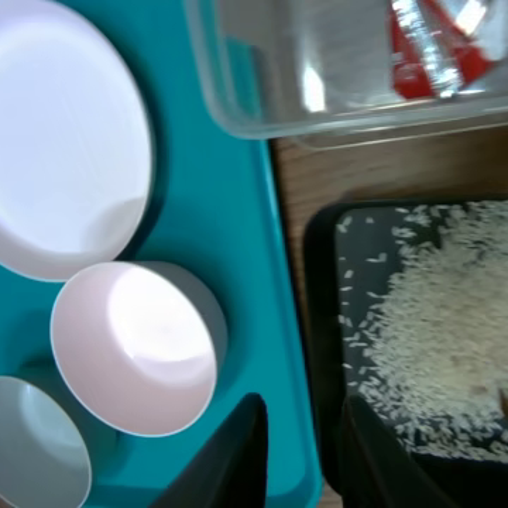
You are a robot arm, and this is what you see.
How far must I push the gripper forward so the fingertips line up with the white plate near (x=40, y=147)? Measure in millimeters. 251 millimeters.
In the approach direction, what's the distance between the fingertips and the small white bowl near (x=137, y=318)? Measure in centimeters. 20.6 centimeters.
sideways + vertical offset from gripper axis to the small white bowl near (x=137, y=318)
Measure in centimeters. Left by 11.8 centimeters, then down by 10.8 centimeters.
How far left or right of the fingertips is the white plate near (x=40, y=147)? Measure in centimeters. Left by 18.7 centimeters.
